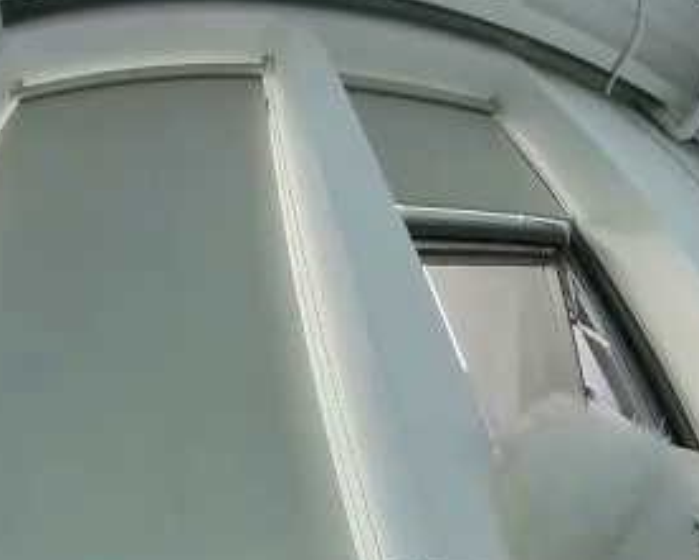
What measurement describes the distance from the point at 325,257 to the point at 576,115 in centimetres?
99.4

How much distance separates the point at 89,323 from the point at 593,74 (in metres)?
2.024

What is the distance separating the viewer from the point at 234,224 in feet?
2.373

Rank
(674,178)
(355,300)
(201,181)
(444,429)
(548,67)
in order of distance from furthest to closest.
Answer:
(548,67)
(674,178)
(201,181)
(355,300)
(444,429)

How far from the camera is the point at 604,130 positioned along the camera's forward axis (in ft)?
3.480

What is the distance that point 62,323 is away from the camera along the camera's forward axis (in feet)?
1.785

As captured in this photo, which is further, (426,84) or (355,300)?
(426,84)

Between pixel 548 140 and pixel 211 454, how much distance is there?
1231mm

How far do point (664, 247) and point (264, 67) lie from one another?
45.09 inches

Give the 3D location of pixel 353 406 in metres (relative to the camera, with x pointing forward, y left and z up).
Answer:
(0.417, -0.002, -0.142)

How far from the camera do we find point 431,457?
305 millimetres

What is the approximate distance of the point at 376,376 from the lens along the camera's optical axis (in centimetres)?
36.6

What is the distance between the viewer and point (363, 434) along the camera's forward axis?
386 millimetres

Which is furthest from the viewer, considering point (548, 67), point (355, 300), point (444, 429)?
point (548, 67)

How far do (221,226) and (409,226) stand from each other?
1.294 feet

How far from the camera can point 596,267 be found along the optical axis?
920mm

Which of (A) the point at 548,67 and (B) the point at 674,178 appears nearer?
(B) the point at 674,178

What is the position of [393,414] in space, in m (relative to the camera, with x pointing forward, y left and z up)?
(0.331, -0.039, -0.121)

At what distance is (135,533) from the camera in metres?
0.371

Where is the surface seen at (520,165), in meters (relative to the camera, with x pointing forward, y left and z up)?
(1.138, -0.511, 0.374)

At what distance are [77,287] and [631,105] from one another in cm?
223.8

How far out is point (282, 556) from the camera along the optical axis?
0.375m
